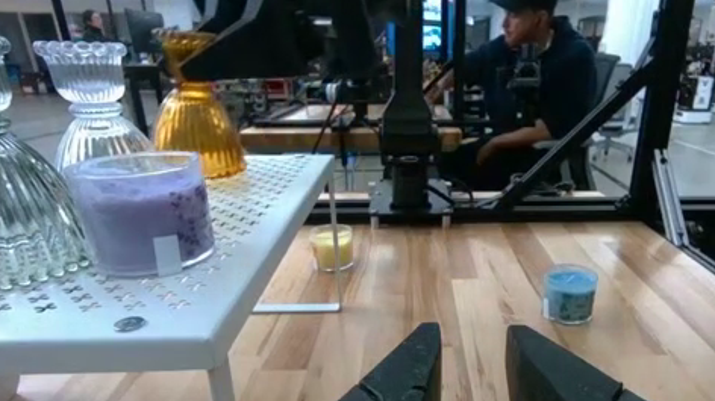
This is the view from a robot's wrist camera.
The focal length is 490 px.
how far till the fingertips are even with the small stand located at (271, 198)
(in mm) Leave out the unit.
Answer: 210
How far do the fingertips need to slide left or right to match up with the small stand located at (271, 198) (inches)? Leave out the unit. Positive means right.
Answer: -4.4
